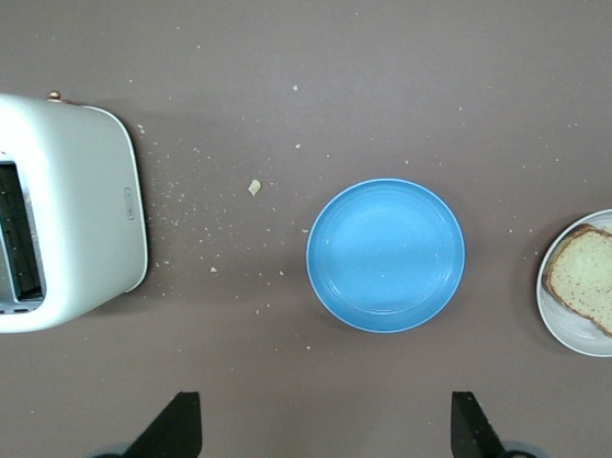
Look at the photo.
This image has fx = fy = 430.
1. Tell me how far into the scene the toaster at <74, 252> sits, measured from the camera.
[a] 0.233 meters [b] 0.398 meters [c] 1.163 meters [d] 0.680 meters
[b] 0.398 meters
2. What's the hand-relative offset to the plate at <386, 251>?
[a] right by 0.051 meters, up by 0.014 meters, forward by 0.387 meters [b] left by 0.051 meters, up by 0.014 meters, forward by 0.387 meters
[a] right by 0.051 meters, up by 0.014 meters, forward by 0.387 meters
3. left/right distance from the fingertips to the toaster at <74, 252>
[a] left by 0.255 meters [b] right by 0.255 meters
[a] left by 0.255 meters
4. What is the vertical displacement of the toaster at <74, 252> from the gripper axis in the gripper frame?
[a] up by 0.030 meters [b] down by 0.030 meters
[a] up by 0.030 meters
